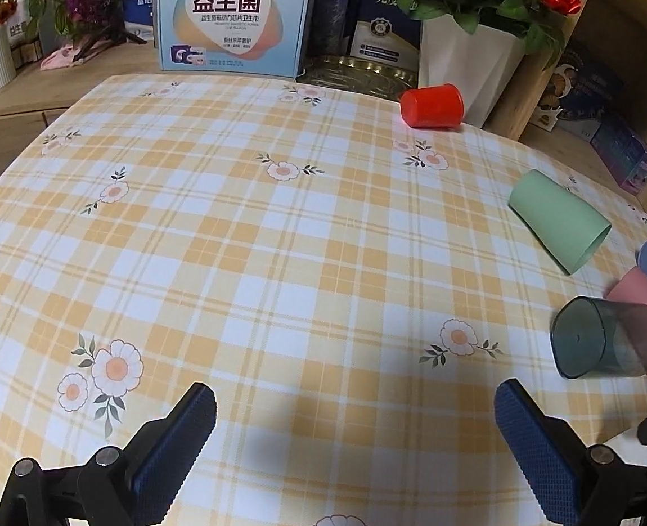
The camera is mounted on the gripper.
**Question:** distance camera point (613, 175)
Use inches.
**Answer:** 21.9

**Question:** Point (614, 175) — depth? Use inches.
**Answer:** 21.7

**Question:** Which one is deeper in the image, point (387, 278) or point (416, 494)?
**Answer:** point (387, 278)

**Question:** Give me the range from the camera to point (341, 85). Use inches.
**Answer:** 20.9

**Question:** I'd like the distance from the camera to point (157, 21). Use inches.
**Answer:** 17.8

